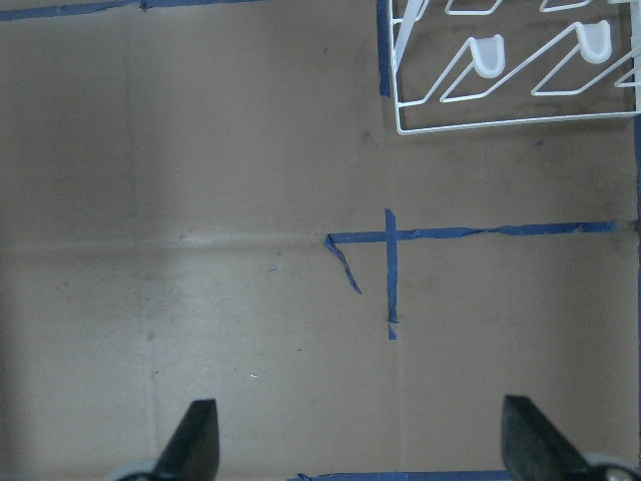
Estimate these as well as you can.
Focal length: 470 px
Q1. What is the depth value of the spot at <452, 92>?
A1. about 444mm

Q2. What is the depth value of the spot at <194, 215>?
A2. about 463mm

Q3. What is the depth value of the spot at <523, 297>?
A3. about 450mm

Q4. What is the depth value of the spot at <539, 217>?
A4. about 446mm

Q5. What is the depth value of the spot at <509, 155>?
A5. about 445mm

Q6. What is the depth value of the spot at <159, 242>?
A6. about 466mm

